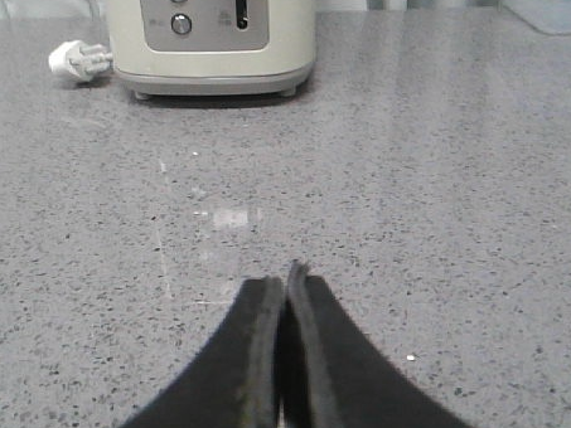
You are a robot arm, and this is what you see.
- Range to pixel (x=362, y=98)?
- ~455 mm
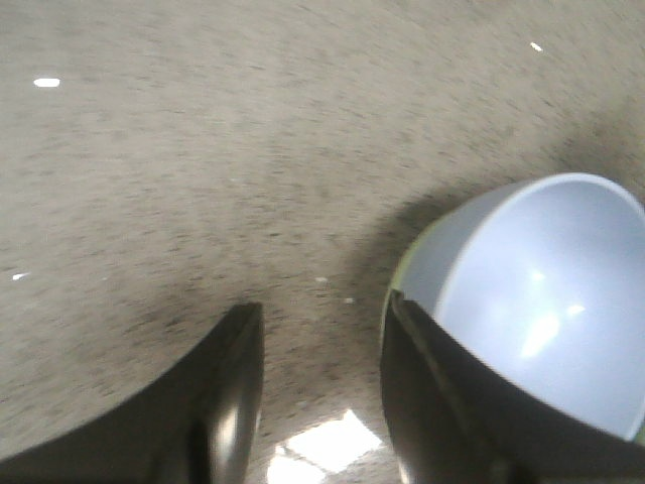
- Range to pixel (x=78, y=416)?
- ~226 mm
